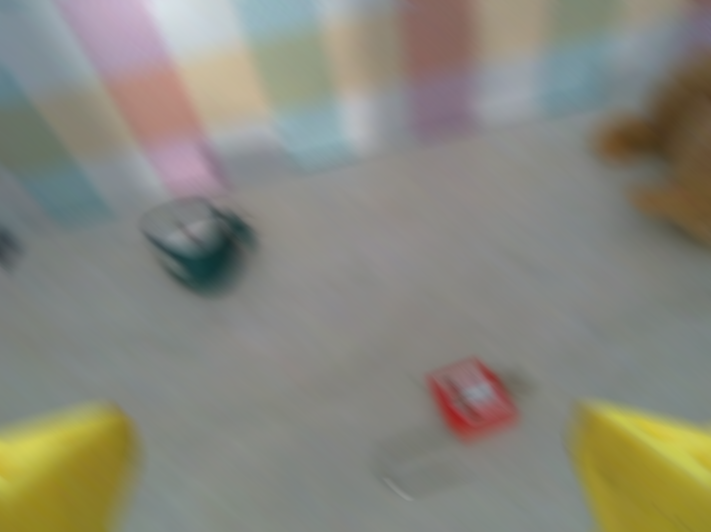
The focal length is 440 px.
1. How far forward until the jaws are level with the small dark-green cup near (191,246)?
33.4 centimeters
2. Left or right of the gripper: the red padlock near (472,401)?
right
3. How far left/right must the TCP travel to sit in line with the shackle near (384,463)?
right 2.5 centimeters
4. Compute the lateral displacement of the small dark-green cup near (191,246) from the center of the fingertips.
left 15.8 centimeters
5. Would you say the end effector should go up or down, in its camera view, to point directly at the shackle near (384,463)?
down
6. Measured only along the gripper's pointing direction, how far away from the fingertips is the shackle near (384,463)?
15.2 centimeters
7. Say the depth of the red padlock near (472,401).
31.2 centimeters
